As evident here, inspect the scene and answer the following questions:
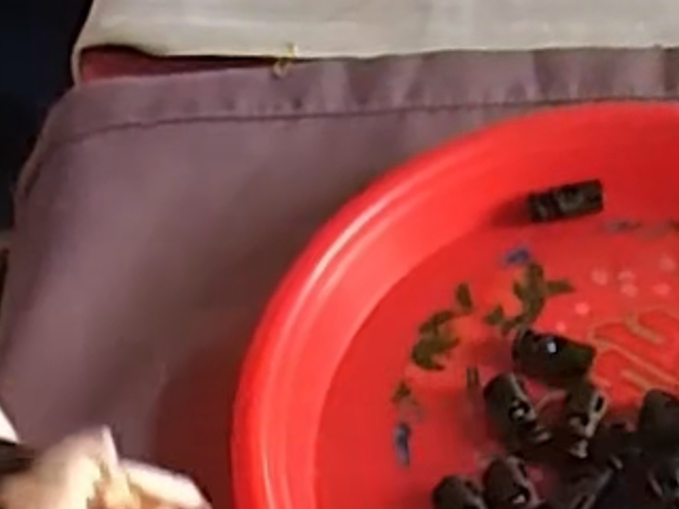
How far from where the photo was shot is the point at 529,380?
41.1 centimetres

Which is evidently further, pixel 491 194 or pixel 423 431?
pixel 491 194

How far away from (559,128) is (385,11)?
127 millimetres

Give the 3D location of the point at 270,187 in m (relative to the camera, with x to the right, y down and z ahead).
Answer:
(-0.026, -0.025, 0.490)

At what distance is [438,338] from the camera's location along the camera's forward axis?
0.430 m

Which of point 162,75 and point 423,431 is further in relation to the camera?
point 162,75

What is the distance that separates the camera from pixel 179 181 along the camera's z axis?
1.594 feet

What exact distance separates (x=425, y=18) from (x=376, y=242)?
0.492 feet

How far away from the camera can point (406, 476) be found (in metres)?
0.393

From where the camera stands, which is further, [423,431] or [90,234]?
[90,234]

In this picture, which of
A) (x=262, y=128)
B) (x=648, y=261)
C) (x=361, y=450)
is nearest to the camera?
(x=361, y=450)

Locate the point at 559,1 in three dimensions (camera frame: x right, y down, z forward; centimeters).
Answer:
(9.6, -11.1, 54.8)

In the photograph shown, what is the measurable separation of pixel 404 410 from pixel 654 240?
0.115 metres

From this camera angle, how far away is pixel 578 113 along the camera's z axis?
1.497 ft

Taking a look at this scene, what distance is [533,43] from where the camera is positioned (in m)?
0.531

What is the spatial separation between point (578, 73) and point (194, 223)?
0.166 meters

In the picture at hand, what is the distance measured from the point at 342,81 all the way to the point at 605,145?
0.117 meters

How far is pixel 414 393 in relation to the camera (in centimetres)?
41.8

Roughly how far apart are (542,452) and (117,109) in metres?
0.226

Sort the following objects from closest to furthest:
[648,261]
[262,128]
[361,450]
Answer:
[361,450] → [648,261] → [262,128]

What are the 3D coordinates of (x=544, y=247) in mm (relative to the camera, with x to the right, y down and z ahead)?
(74, -3, 453)

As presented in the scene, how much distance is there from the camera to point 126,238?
1.567 feet

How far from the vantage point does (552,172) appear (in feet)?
1.509
